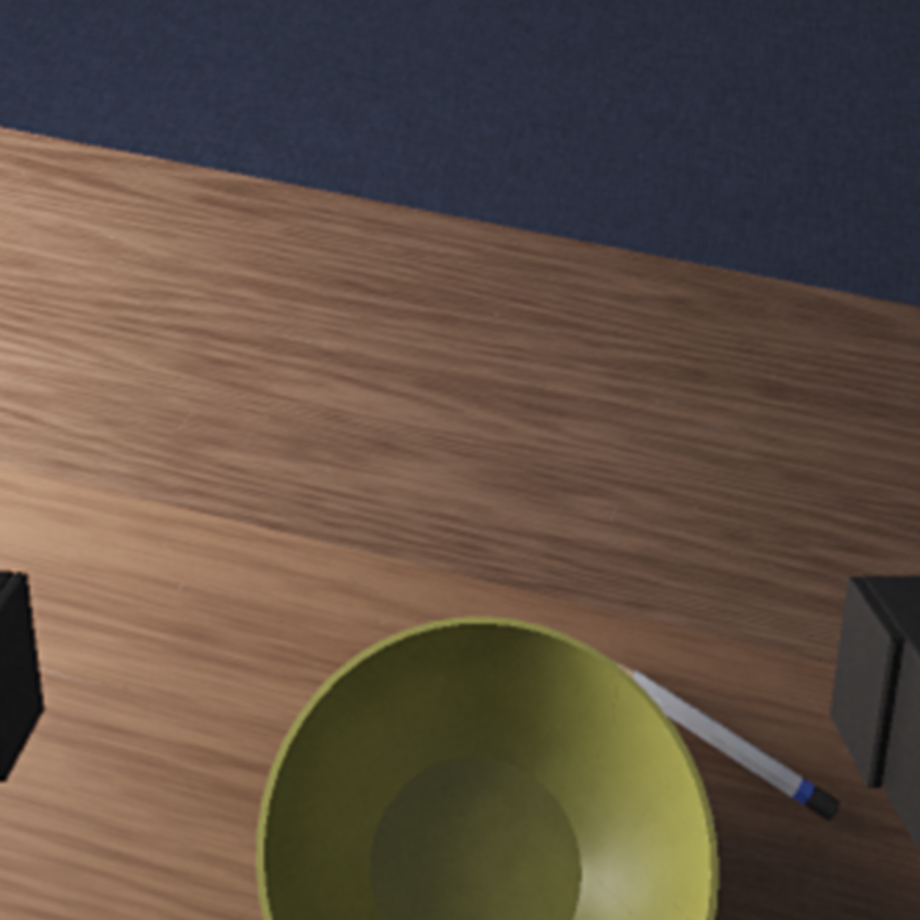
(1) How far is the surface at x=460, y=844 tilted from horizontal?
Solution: ~0°
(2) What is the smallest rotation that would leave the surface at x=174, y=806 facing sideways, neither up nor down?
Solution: ~90°
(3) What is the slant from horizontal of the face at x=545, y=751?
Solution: ~41°
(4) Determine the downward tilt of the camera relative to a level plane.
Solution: ~62°
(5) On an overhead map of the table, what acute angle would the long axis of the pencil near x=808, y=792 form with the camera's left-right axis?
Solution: ~34°
